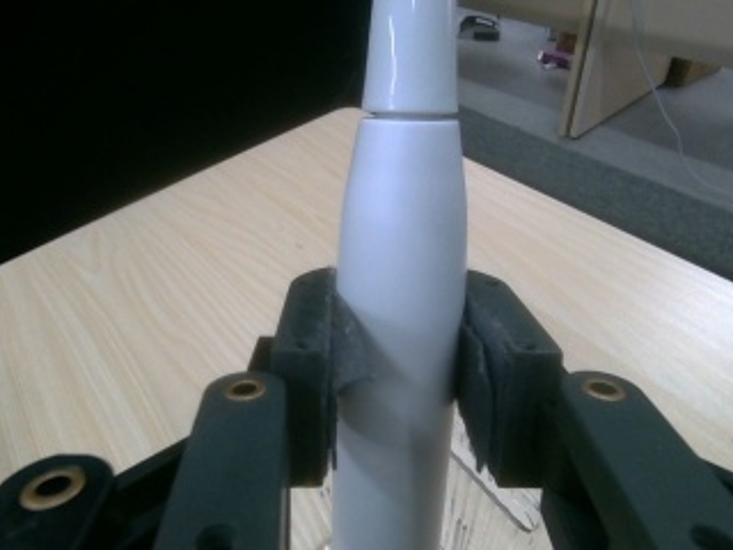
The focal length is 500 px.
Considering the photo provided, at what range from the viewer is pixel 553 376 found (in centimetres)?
7.4

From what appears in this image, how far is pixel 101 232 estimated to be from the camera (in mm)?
479

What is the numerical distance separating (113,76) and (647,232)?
1.536m

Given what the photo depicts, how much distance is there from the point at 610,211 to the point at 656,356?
1455mm

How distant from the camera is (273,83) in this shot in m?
0.662

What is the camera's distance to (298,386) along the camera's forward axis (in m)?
0.073

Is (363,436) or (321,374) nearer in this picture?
(321,374)

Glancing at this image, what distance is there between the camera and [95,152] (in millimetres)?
560

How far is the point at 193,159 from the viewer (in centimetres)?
64.0

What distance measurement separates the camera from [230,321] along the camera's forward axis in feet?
1.249

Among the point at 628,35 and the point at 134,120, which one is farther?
the point at 628,35

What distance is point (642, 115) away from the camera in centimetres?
179.2

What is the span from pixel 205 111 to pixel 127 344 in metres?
0.361

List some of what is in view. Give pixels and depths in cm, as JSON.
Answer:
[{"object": "electric toothbrush", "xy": [402, 285], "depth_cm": 8.5}]

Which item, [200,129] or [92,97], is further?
[200,129]

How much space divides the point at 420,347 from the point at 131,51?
0.588 m

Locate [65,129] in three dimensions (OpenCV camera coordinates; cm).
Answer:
(-33.1, -16.0, 53.2)

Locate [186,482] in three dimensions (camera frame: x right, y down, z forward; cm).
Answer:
(-1.9, 2.2, 5.3)
